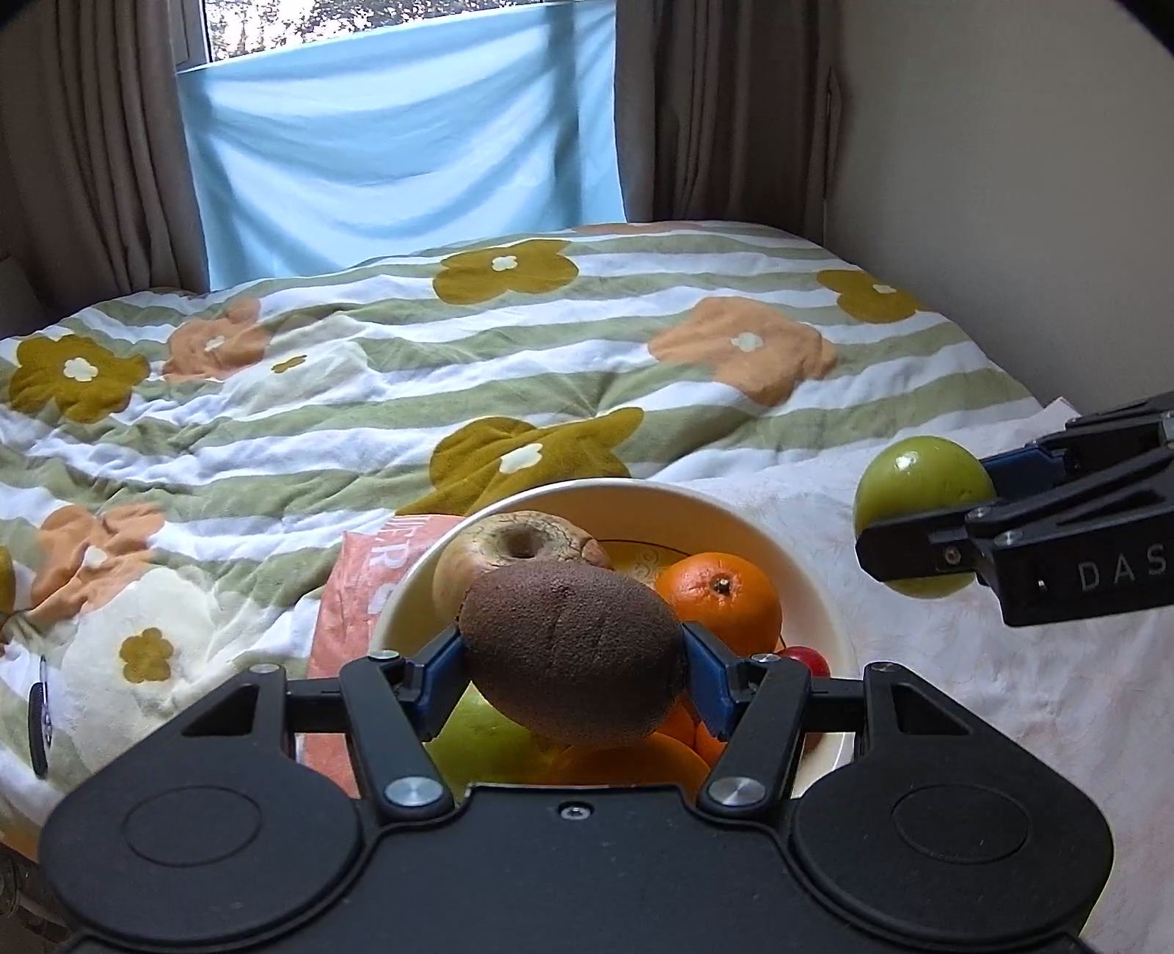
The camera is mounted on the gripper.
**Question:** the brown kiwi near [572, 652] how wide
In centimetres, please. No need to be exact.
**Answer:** 6 cm

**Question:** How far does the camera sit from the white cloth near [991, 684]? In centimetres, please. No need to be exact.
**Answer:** 21 cm

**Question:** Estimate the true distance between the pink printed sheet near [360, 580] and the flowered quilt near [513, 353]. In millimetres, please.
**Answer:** 561 mm

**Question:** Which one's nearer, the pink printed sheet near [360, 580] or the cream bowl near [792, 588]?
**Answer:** The cream bowl

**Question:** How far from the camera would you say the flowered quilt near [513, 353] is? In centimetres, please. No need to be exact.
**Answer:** 76 cm

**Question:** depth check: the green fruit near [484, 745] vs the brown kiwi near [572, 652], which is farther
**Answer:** The green fruit

